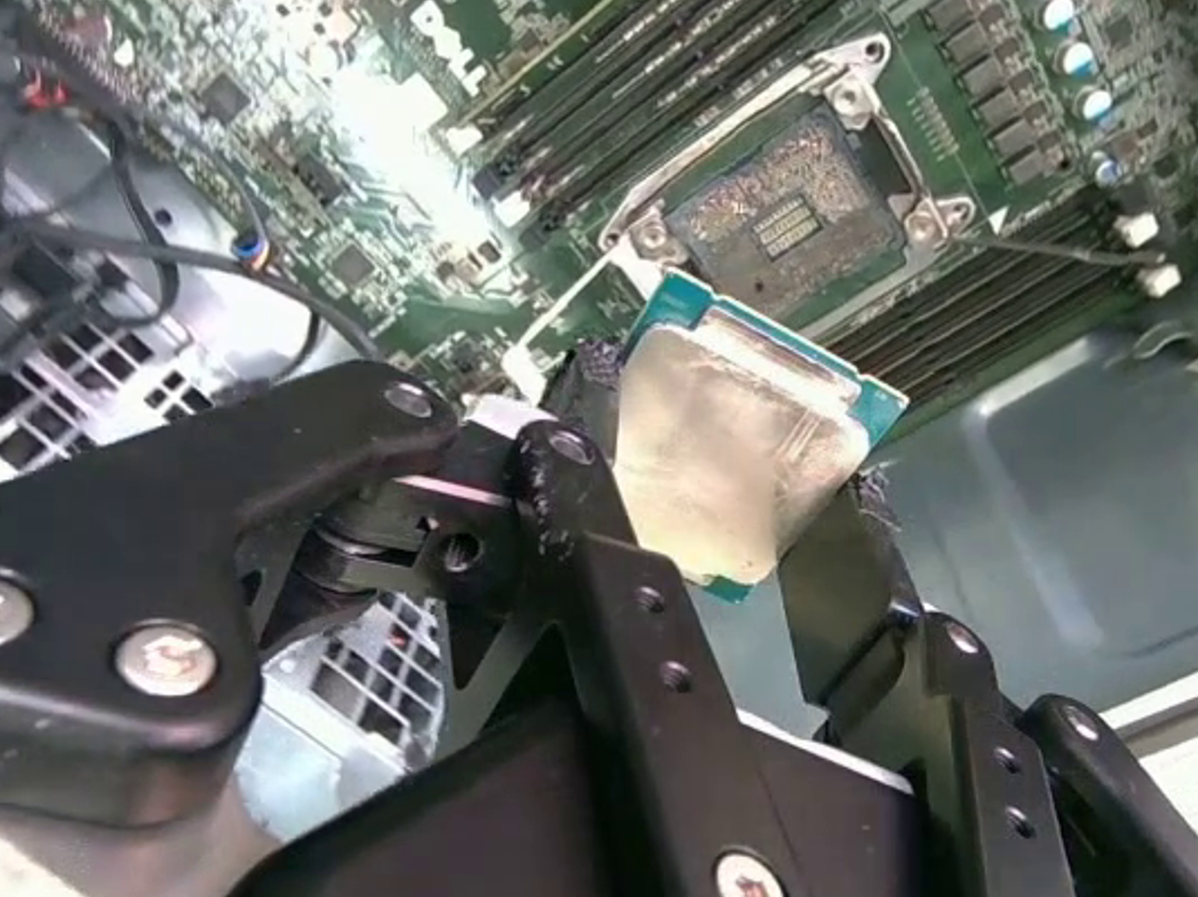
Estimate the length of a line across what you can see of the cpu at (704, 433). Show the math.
Real span ≈ 4.1 cm
Endpoints: (617, 383), (823, 502)
Apparent span = √((823 - 617)² + (502 - 383)²) = 238 px
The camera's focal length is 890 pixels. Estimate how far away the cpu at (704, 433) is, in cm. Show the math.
Distance = focal length · real span / apparent span = 890 · 4.1 / 238 = 15.3 cm
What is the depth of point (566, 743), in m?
0.075
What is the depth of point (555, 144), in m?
0.265
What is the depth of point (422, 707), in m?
0.343
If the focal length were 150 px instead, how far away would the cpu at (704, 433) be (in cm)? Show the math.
Distance = focal length · real span / apparent span = 150 · 4.1 / 238 = 2.6 cm
